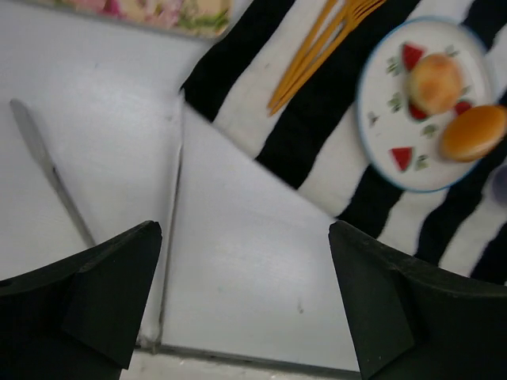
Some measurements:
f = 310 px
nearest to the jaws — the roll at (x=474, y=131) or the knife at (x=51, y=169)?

The knife.

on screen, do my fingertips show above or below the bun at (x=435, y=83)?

Below.

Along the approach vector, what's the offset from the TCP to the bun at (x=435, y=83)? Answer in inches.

Roughly 9.0 in.

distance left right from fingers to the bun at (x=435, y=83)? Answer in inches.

Right: 8.1 in.

